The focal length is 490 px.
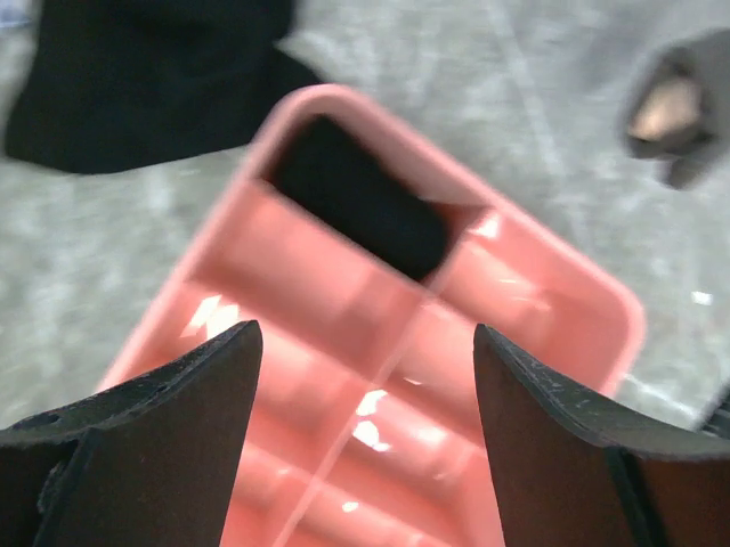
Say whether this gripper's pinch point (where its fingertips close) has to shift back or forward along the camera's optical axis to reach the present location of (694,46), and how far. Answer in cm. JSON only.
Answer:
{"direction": "forward", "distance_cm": 4.4}

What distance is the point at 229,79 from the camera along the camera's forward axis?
0.905 feet

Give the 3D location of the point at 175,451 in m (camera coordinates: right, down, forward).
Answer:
(-0.035, 0.033, 0.091)

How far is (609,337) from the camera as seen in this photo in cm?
29.2

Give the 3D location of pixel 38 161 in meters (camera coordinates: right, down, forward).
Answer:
(-0.188, -0.065, 0.291)

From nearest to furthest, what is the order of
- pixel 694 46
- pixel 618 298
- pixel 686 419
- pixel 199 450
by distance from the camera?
1. pixel 199 450
2. pixel 694 46
3. pixel 618 298
4. pixel 686 419

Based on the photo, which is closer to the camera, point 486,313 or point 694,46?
point 694,46

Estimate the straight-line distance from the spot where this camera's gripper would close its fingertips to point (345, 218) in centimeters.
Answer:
15.8

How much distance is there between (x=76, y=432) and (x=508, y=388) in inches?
3.15

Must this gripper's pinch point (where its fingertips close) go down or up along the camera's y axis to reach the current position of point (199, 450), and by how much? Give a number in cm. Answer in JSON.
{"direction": "down", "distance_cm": 1.8}

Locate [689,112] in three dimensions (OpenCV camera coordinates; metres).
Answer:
(0.135, -0.067, 0.197)

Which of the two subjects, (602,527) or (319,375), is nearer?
(602,527)

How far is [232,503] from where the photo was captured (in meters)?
0.328

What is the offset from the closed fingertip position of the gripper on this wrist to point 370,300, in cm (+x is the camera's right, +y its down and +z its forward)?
(0.3, 0.0, 18.7)

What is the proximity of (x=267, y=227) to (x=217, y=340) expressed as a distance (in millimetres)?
204

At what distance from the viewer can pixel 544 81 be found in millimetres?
349

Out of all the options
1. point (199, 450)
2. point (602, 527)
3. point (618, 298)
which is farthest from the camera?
point (618, 298)

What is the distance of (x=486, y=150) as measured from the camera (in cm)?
34.4

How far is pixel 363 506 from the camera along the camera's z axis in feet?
1.073

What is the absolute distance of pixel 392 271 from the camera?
1.029 ft

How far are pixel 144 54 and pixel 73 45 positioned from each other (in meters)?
0.041

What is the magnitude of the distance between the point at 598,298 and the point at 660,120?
0.389 feet

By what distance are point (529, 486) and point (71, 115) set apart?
307 mm

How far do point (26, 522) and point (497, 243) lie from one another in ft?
0.957

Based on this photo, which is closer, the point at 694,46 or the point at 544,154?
the point at 694,46

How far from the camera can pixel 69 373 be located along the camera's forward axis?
1.007 ft

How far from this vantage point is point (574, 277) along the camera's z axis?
29.1 centimetres
